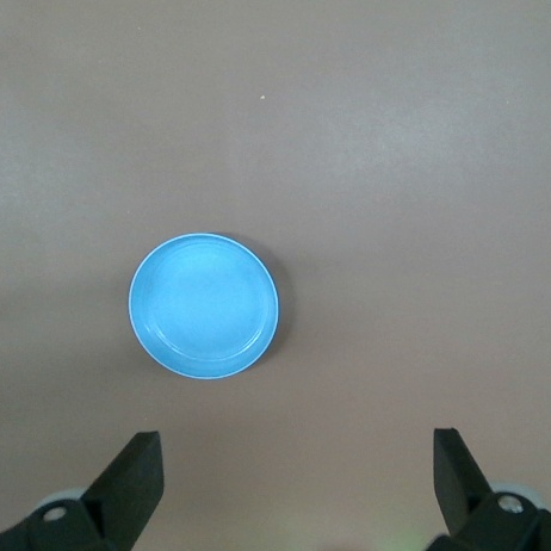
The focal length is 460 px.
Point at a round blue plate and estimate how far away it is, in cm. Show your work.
Position in the image: (202, 291)
Endpoints: (129, 306), (277, 306)
Apparent span = 277 - 129 = 148 px
Physical span ~ 19.4 cm
Depth = focal length * physical span / apparent span = 460 * 19.4 / 148 = 60.3 cm
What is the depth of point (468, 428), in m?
0.66
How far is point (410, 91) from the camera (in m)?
0.58
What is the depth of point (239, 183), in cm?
60.3
